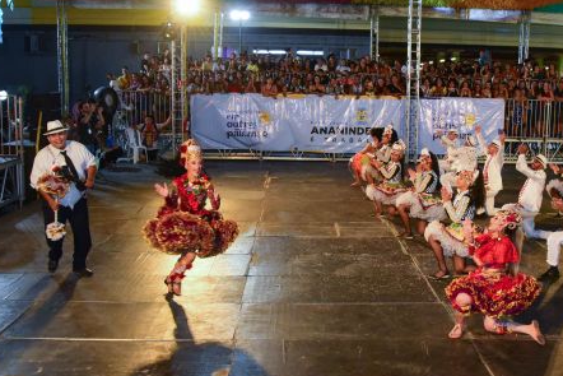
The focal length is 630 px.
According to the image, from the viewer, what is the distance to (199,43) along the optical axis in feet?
91.4

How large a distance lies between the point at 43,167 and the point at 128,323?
2.47m

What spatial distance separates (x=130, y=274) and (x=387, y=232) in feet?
13.8

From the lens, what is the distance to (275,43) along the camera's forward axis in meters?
27.8

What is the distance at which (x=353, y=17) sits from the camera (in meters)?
22.8

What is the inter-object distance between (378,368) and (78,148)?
4.75 metres

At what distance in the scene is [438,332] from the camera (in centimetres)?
622

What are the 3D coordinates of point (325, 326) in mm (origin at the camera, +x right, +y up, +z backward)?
(453, -1390, -6409)

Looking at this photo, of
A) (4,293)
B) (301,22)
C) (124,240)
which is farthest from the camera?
(301,22)

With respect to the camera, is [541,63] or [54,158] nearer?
[54,158]

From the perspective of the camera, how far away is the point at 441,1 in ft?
68.0

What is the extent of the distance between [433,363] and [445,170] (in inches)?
317

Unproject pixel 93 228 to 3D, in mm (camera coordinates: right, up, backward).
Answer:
(-3055, -659, -10870)

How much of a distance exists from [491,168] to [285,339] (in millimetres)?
6500

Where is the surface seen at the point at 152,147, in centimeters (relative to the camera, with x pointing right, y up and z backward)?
(-367, 119, -1875)

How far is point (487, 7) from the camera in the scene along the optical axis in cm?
2167

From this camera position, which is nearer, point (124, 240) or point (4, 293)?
point (4, 293)

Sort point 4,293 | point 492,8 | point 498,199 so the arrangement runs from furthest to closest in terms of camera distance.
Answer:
1. point 492,8
2. point 498,199
3. point 4,293

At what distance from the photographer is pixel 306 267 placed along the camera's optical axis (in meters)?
8.50

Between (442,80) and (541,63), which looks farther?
(541,63)

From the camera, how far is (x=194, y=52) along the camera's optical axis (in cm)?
2788

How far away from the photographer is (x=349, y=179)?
51.7 ft

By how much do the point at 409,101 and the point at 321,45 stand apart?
1212 cm
